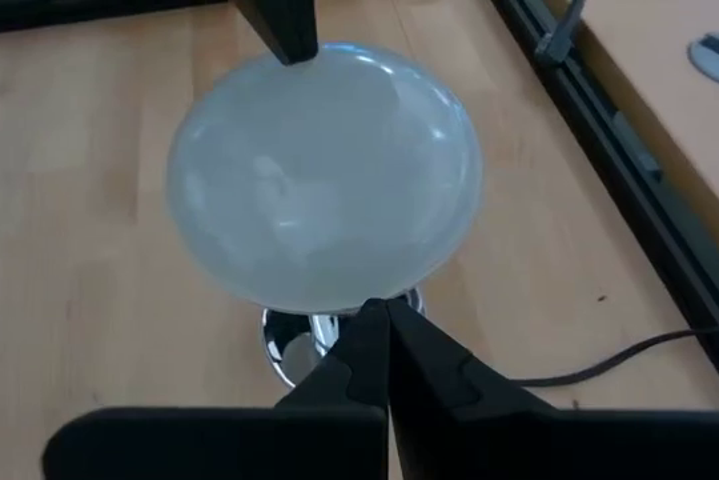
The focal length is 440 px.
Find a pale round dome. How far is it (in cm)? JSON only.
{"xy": [325, 168], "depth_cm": 12.8}
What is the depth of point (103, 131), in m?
0.356
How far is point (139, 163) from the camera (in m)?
0.338
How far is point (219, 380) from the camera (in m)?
0.253
